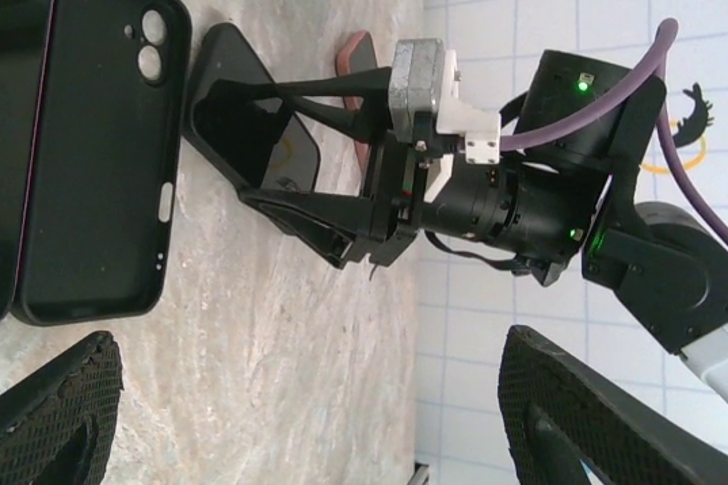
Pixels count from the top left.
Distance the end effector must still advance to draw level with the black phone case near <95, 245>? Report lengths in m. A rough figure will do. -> 0.11 meters.
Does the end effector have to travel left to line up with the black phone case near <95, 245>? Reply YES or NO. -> YES.
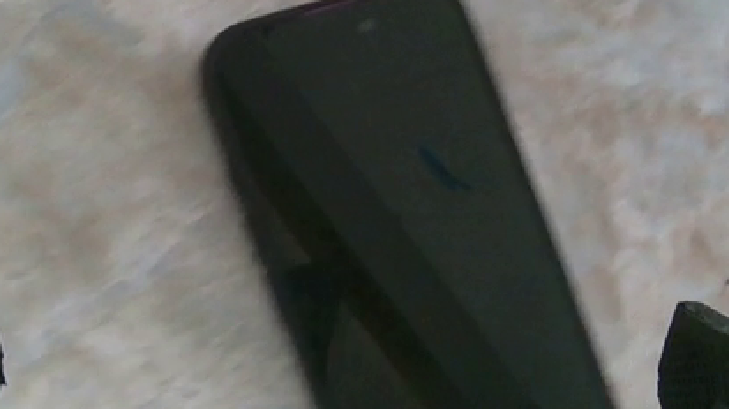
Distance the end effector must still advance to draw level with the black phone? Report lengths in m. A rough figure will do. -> 0.06 meters.
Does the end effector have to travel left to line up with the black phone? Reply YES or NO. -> NO.
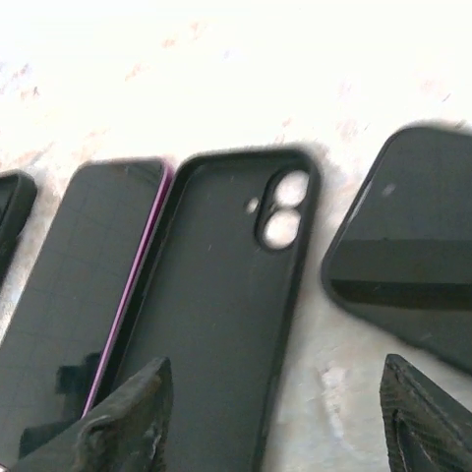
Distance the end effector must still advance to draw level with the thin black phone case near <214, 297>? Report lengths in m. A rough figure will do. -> 0.06 meters.
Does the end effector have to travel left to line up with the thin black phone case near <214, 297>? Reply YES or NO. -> YES.
